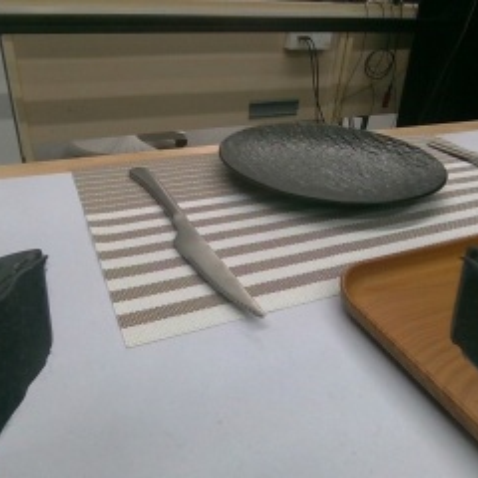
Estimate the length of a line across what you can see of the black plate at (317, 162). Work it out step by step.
Actual size ≈ 20.0 cm
Opposite edges: (219, 148), (444, 178)
Apparent size = √((444 - 219)² + (178 - 148)²) = 227 px
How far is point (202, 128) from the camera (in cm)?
155.0
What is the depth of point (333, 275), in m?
0.274
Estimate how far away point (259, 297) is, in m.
0.253
